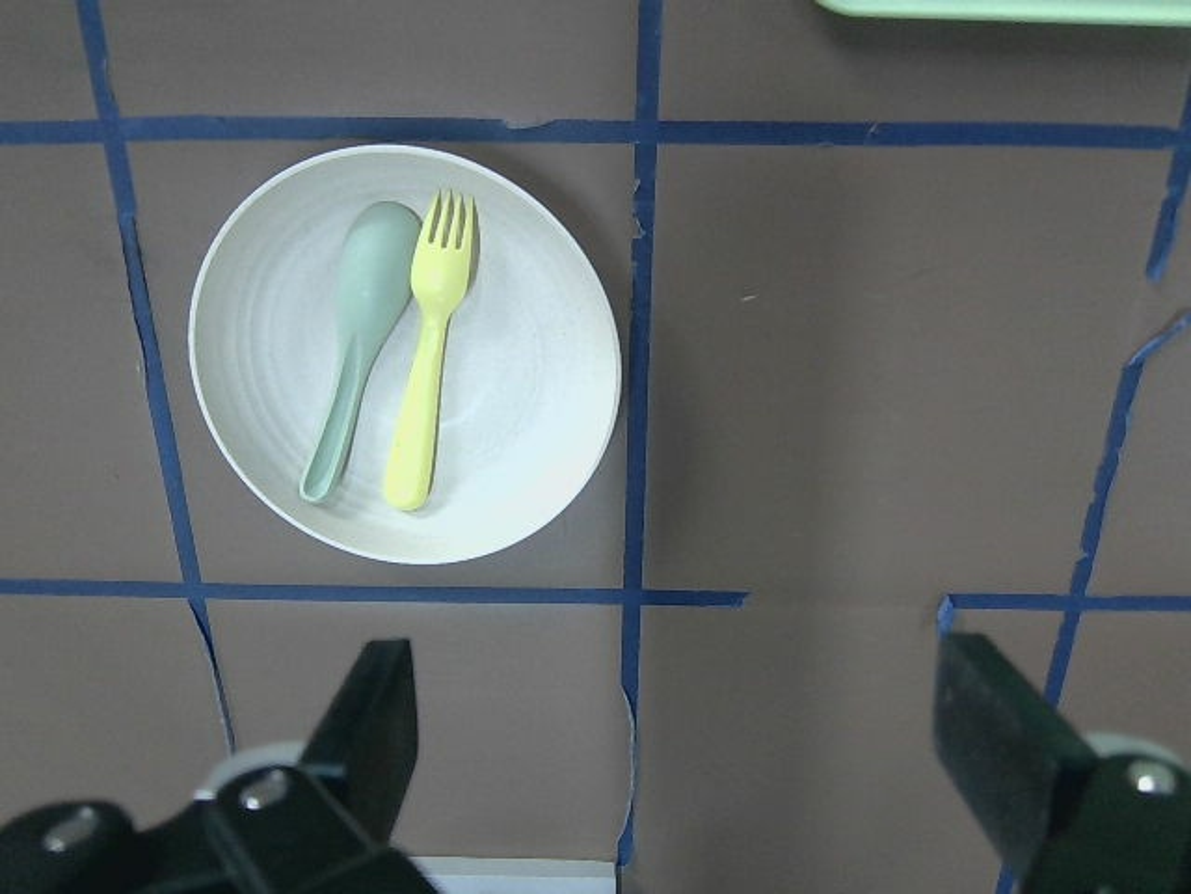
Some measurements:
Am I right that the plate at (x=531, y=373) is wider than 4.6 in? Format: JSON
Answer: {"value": true}
